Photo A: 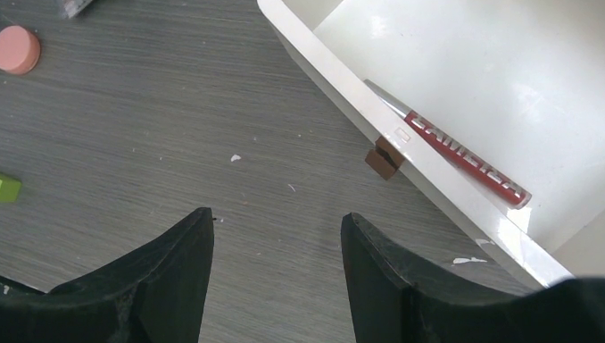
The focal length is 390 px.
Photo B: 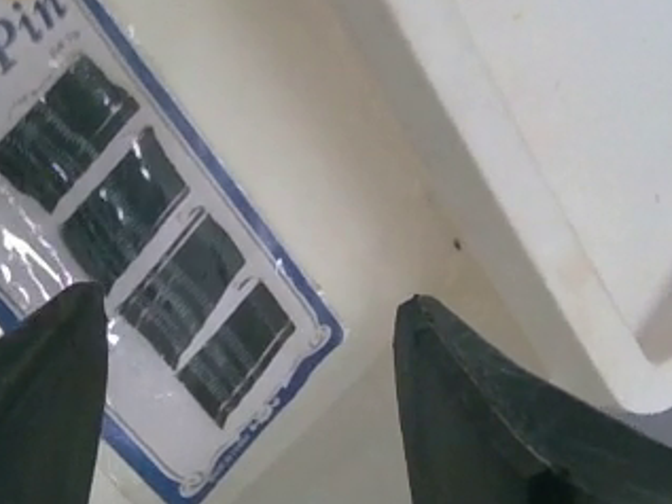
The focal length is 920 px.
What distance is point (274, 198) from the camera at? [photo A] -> That's 14.6 inches.
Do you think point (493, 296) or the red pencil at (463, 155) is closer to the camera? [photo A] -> Point (493, 296), by the look of it.
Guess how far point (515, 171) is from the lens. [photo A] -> About 10.2 inches from the camera.
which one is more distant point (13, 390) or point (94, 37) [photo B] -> Point (94, 37) is the farther one.
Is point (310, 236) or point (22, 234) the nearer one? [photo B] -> Point (22, 234) is nearer.
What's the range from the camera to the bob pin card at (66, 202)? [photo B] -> Approximately 9.7 inches.
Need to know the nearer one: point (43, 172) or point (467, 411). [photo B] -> Point (467, 411), by the look of it.
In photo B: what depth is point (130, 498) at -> About 10.8 inches from the camera.
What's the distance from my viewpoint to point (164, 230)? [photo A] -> 15.3 inches, roughly.
